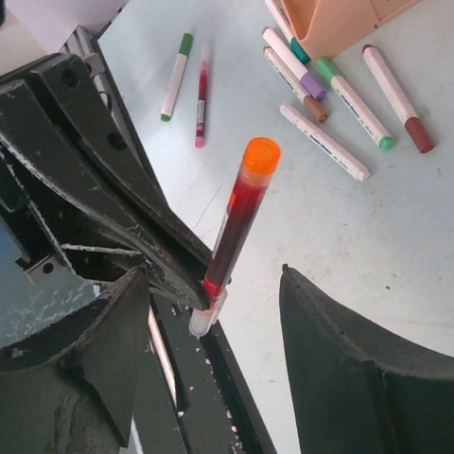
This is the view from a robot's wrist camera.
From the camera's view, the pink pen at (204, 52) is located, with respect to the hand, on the left.
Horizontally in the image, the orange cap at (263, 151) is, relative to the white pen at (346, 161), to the left.
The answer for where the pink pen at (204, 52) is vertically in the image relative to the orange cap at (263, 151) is up.
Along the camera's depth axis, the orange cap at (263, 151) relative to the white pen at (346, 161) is closer.
